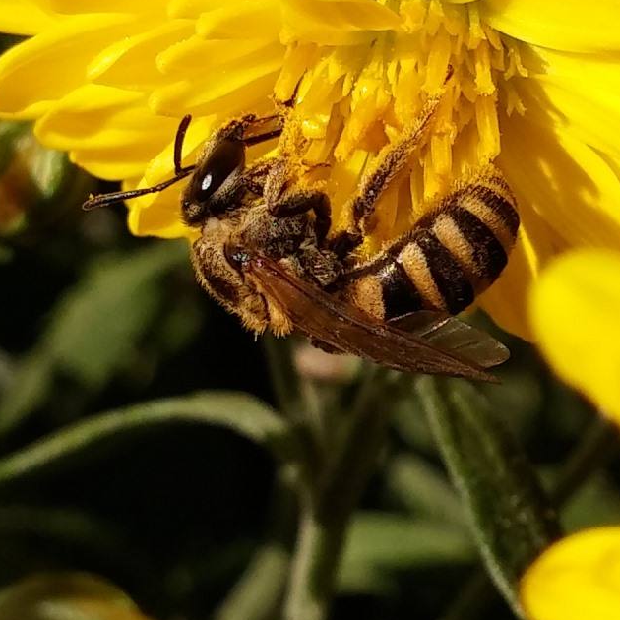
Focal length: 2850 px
Depth reading at the green leaf at x=111, y=431?
Answer: The green leaf at x=111, y=431 has a depth from the camera of 10.3 cm.
Give the depth of the honey bee relative to the camera.
Answer: Measured from the camera, the honey bee is 9.1 cm away.
Give the 3D distance separating the green leaf at x=111, y=431 and the honey bee at x=335, y=269.
Answer: A straight line from the green leaf at x=111, y=431 to the honey bee at x=335, y=269 would be 1.5 cm long.
What depth would a depth sensor at the camera report for the spot at pixel x=101, y=24?
Answer: Looking through the camera, the spot at pixel x=101, y=24 is about 8.7 cm away.
Straight-line distance, the spot at pixel x=570, y=147 to the spot at pixel x=237, y=255?
Answer: The spot at pixel x=570, y=147 and the spot at pixel x=237, y=255 sit about 1.1 cm from each other.
